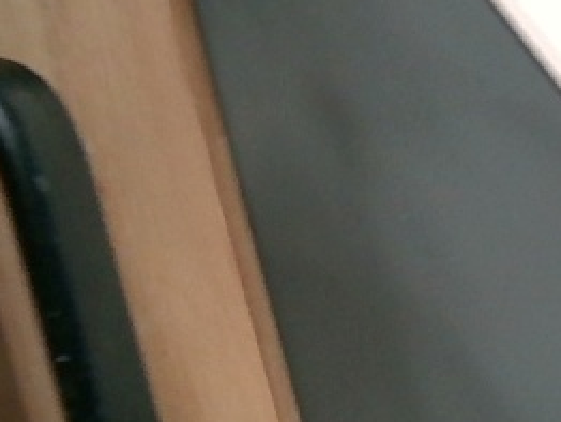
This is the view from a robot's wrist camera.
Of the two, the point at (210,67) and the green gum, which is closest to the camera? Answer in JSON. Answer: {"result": null}
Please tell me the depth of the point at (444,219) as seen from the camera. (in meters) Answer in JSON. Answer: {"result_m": 0.389}
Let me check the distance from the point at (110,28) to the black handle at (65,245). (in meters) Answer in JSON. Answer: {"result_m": 0.118}
